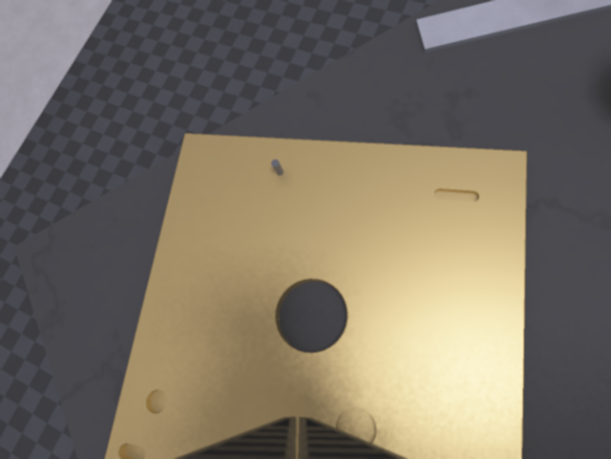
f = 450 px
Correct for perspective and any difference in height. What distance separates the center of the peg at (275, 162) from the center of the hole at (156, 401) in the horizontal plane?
6 inches
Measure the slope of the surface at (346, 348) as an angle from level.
0 degrees
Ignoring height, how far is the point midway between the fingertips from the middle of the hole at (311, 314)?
2 inches
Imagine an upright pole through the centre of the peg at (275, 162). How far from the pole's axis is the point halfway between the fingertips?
5 inches
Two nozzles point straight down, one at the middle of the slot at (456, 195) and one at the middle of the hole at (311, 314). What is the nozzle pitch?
4 inches
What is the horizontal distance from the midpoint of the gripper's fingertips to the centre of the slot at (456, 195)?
5 inches
